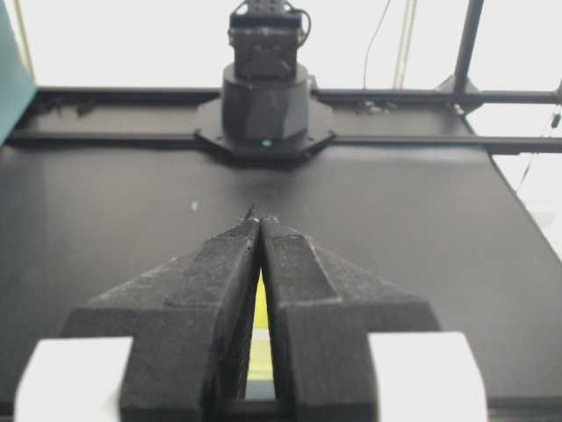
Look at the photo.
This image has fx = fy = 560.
The camera depth at the spot at pixel (133, 94) is 82.6 centimetres.
